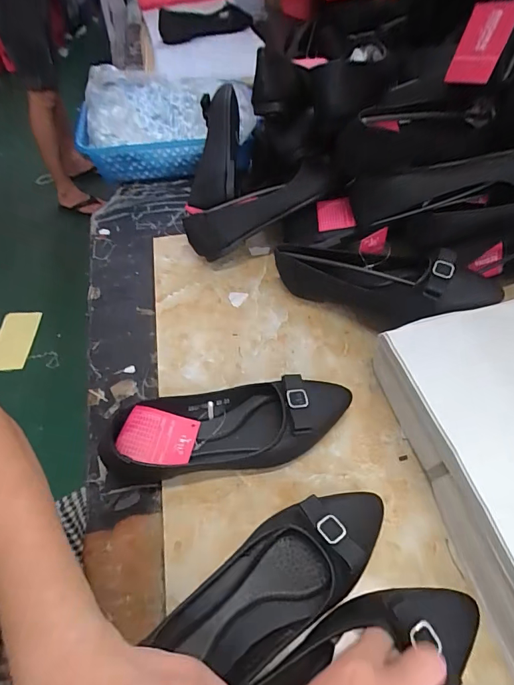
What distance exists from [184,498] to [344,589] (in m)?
0.16

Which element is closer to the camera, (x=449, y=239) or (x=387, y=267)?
(x=387, y=267)

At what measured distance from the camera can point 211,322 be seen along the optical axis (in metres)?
0.54

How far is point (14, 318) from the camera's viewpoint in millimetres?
1545

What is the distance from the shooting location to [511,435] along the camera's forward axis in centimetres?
37.7

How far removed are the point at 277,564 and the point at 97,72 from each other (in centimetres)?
84.3

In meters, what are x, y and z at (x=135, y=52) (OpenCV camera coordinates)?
(-0.316, -0.757, 1.068)

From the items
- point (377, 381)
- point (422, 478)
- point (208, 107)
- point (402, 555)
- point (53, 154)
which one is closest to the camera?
point (402, 555)

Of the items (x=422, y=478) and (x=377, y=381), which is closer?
(x=422, y=478)

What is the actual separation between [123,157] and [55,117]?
47.90 inches

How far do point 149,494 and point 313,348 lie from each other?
0.25 meters

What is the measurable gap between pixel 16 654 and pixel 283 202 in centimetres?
51.8

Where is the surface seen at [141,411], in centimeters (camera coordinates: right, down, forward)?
(-11.6, 6.9, 40.9)

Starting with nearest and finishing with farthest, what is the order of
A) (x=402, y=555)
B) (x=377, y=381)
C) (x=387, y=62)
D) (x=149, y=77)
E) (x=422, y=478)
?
(x=402, y=555), (x=422, y=478), (x=377, y=381), (x=387, y=62), (x=149, y=77)

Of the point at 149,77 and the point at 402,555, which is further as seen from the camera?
the point at 149,77

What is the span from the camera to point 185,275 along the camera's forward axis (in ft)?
1.95

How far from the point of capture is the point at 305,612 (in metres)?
0.33

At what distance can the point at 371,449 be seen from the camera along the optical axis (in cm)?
42.5

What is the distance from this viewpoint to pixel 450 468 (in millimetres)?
361

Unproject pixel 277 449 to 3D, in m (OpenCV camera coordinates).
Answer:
(0.020, 0.104, 0.397)

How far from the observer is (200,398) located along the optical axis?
42.5cm

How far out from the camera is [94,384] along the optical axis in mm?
499

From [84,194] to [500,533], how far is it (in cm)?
202.6
